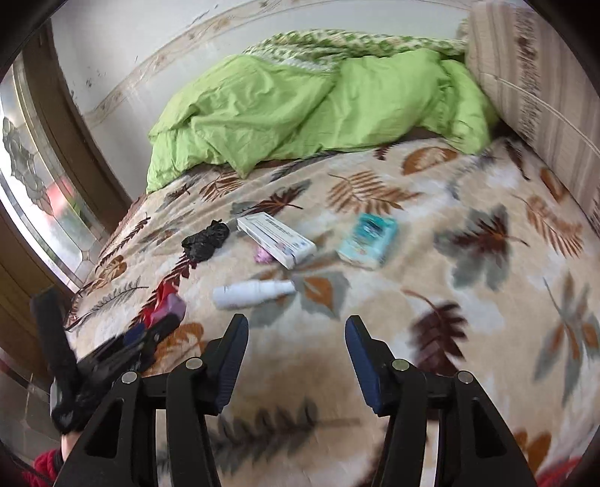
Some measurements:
To put the pink wad on the opposite side of the teal packet seen at (369, 239) in the camera's view, should it be moved right or left? Format: JSON Answer: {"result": "right"}
To widen the gap between the red wrapper and the pink wad by moving only the red wrapper, should it be shoved right or left in the image? Format: JSON Answer: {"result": "left"}
If a robot misplaced the teal packet seen at (369, 239) onto the red wrapper's location, which direction in the image fixes it, left or right? Format: JSON Answer: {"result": "right"}
